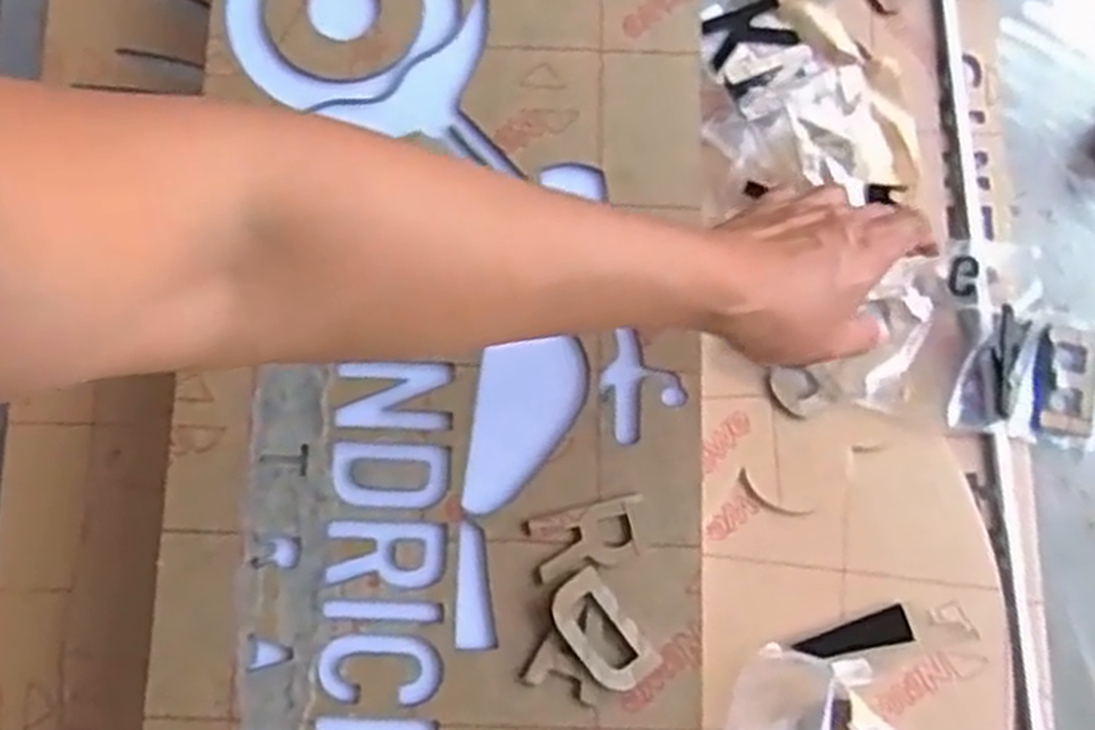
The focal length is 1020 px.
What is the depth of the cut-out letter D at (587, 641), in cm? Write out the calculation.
Opposite edges: (563, 582), (639, 682)
Actual size ≈ 6.9 cm
Size in pixels = sqrt((639 - 563)^2 + (682 - 582)^2) = 126 px
Depth = focal length * actual size / size in pixels = 1020 * 6.9 / 126 = 55.9 cm
